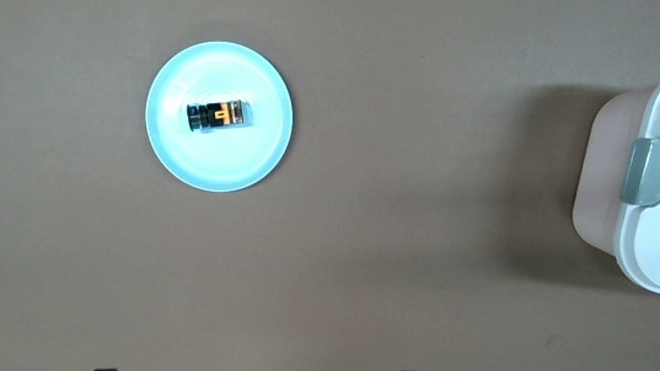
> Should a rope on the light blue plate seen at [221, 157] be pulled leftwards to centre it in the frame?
no
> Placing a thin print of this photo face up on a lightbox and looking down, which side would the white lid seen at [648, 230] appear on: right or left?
right
